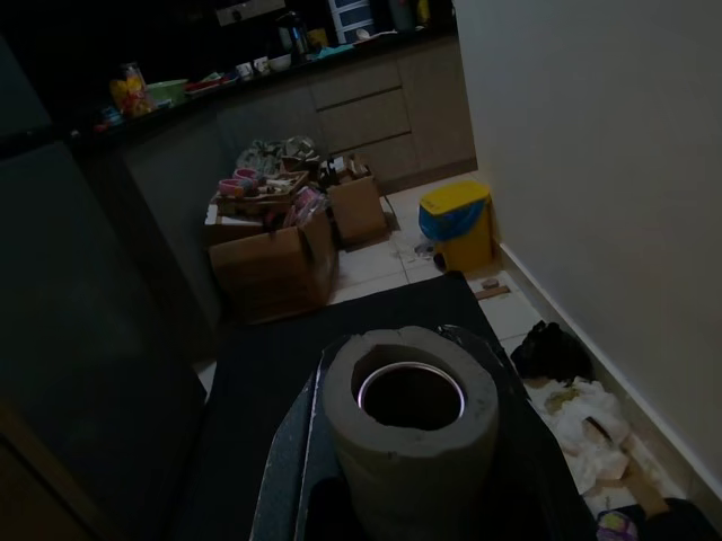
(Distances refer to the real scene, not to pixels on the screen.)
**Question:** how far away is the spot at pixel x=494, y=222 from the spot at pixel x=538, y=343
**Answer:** 59.2 centimeters.

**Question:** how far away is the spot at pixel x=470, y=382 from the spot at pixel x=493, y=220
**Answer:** 161.7 centimeters.

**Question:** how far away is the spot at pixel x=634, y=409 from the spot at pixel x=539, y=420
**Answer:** 102.0 centimeters.

